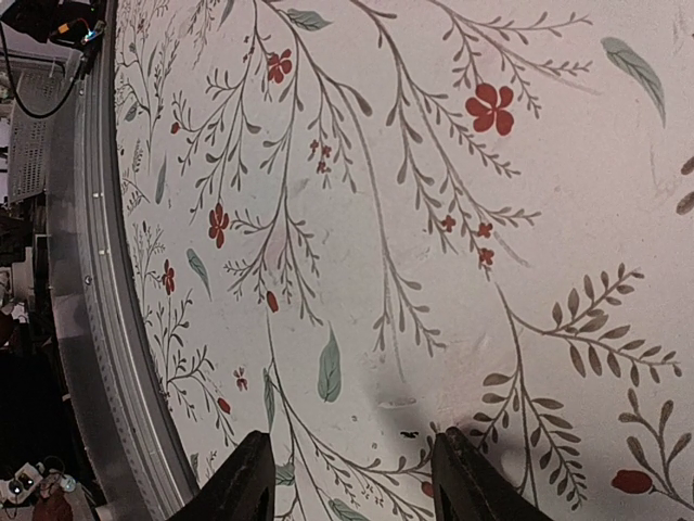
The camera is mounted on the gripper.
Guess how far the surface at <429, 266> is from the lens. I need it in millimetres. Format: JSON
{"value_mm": 97}
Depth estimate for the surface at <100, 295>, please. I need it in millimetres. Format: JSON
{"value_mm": 297}
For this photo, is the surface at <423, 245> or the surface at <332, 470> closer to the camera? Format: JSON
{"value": "surface at <423, 245>"}
